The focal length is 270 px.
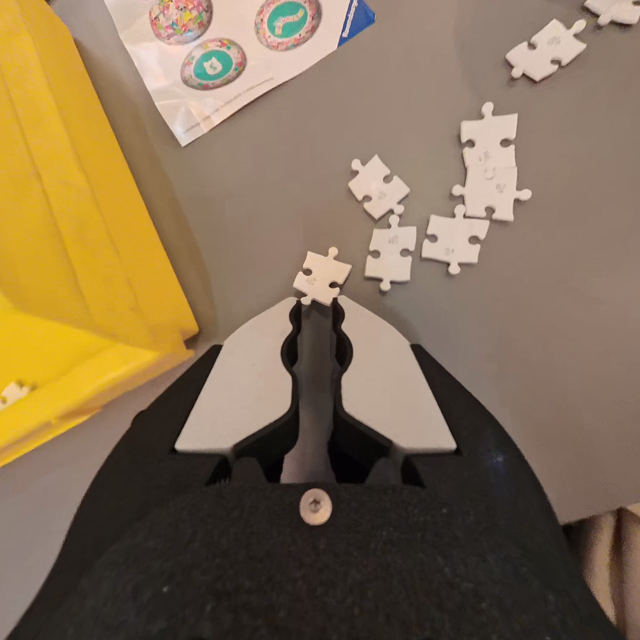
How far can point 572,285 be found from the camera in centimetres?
13.6

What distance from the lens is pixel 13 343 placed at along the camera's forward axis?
0.18m

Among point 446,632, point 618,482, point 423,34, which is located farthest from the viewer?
point 423,34

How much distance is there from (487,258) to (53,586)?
7.21 inches

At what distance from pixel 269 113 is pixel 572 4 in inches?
7.11

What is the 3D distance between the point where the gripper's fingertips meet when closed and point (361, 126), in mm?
113

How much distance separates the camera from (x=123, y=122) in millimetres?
192

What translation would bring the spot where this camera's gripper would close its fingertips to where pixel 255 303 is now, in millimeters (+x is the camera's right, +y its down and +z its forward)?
(-38, -1, 20)

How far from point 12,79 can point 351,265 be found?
6.50 inches

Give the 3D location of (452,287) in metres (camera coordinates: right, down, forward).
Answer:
(0.072, -0.018, 0.146)

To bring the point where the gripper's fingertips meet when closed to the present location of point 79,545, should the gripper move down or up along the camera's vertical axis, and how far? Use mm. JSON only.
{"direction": "down", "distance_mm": 50}

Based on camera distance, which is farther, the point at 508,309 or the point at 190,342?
the point at 190,342

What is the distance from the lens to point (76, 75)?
177mm

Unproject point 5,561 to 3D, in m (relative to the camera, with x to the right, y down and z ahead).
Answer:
(-0.200, 0.154, 0.171)

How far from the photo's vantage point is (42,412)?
0.395 feet

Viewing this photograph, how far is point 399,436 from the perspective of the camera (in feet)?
0.21

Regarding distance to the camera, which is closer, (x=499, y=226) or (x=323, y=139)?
(x=499, y=226)

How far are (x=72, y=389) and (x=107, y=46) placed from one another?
0.26 metres

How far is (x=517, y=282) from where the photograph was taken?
0.14 metres

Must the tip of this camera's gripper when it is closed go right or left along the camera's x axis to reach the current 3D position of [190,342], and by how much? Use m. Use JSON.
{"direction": "left", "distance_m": 0.079}

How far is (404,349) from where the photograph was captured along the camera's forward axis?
9.2 cm

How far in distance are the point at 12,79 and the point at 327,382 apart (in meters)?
0.19

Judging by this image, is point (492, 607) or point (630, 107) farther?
point (630, 107)

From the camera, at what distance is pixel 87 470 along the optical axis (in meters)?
0.17

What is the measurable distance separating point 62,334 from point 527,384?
0.28 meters

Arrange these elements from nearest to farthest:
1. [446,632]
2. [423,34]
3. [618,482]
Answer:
[446,632] < [618,482] < [423,34]

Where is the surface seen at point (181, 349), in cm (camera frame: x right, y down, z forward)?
(-6.7, 1.4, 12.9)
